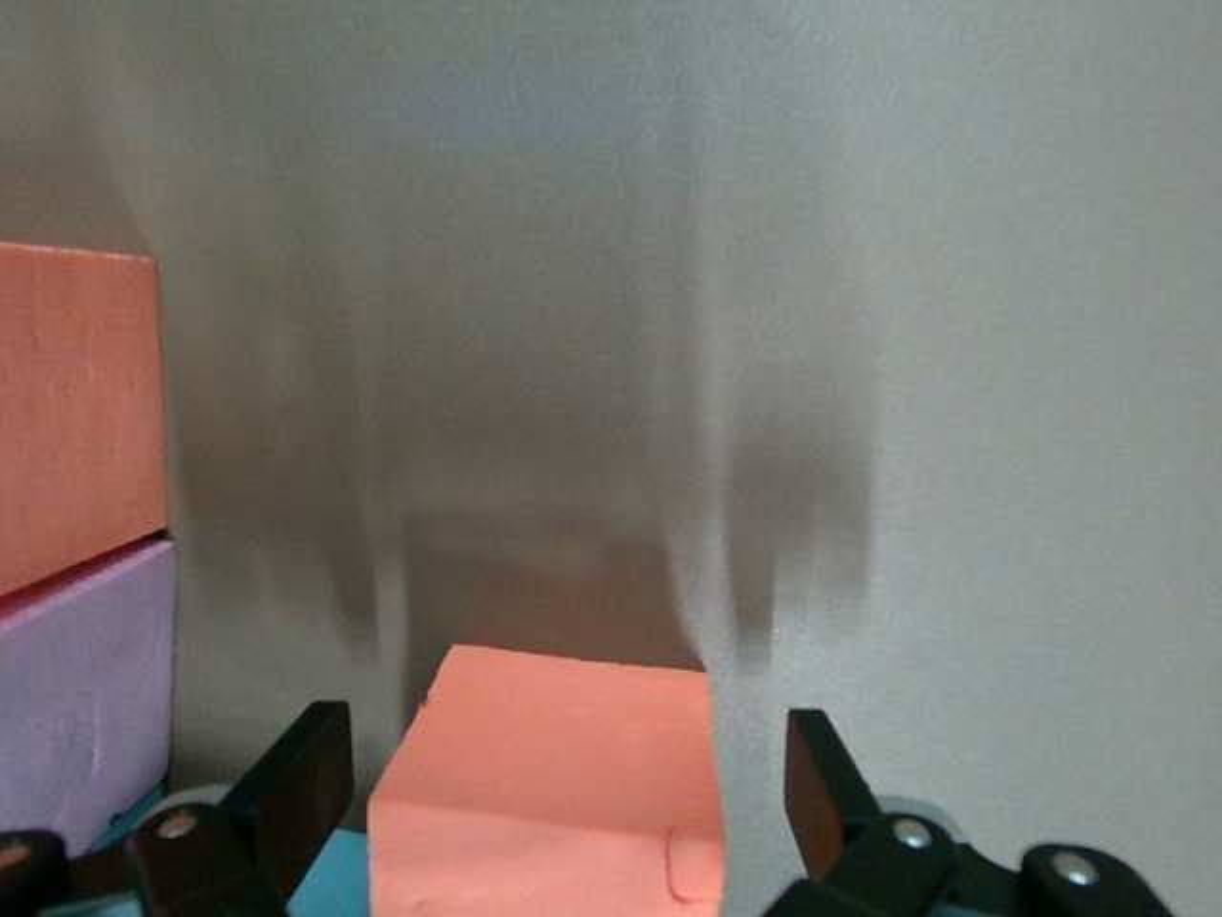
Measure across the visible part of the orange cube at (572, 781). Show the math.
Actual size ≈ 5.7 cm
Edge pixels: (380, 781), (715, 781)
Apparent size = 715 - 380 = 335 px
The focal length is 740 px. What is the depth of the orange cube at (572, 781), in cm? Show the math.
Depth = focal length × actual size / apparent size = 740 × 5.7 / 335 = 12.6 cm
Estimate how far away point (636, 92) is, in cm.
14.9
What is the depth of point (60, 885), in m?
0.098
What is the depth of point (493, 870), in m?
0.117
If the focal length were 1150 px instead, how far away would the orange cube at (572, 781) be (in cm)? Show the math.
Depth = focal length × actual size / apparent size = 1150 × 5.7 / 335 = 19.6 cm
